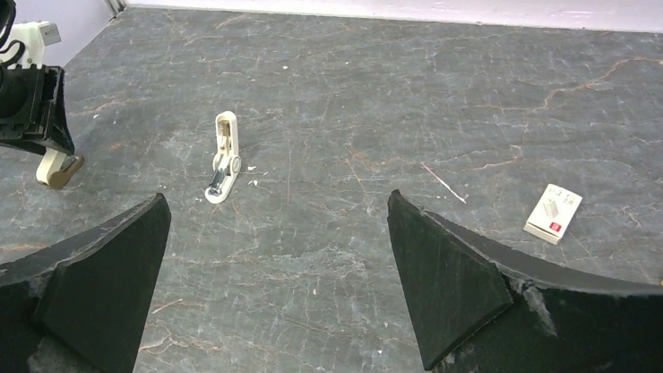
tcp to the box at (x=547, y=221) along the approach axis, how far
It's 10.4 centimeters.
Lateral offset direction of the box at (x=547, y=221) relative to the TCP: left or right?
Going by the photo, right.
